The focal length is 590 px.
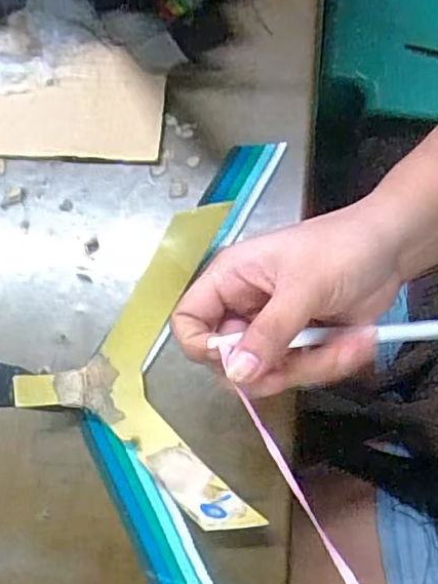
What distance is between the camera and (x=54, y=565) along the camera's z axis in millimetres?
329

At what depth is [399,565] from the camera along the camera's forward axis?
0.406 meters

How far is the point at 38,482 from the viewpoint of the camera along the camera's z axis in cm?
34.7

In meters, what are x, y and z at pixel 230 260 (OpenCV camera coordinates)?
(0.006, -0.013, 0.283)

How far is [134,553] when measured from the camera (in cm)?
32.4

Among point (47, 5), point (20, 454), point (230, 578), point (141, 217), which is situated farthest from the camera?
point (47, 5)

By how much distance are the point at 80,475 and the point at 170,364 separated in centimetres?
8.4

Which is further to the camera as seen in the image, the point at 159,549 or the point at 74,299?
the point at 74,299

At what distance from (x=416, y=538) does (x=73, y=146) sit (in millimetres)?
367

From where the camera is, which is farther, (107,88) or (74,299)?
(107,88)

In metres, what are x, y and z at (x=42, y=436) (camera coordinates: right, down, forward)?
(-0.104, 0.088, 0.359)

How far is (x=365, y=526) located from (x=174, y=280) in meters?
0.234

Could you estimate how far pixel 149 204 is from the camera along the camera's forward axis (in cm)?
40.2

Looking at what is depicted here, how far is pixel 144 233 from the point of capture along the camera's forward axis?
39.2cm

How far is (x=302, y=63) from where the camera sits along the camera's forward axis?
1.383ft

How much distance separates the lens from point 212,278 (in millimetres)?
283

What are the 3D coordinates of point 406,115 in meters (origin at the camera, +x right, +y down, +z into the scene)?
(0.230, -0.210, 0.734)

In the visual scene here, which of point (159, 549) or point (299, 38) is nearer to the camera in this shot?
point (159, 549)

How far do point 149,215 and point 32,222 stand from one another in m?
0.074

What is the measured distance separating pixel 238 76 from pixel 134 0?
0.076 m

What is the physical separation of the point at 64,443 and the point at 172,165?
0.191 m

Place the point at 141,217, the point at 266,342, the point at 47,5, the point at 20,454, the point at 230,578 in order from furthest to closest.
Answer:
the point at 47,5 → the point at 141,217 → the point at 20,454 → the point at 230,578 → the point at 266,342

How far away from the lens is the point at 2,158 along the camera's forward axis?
0.425m
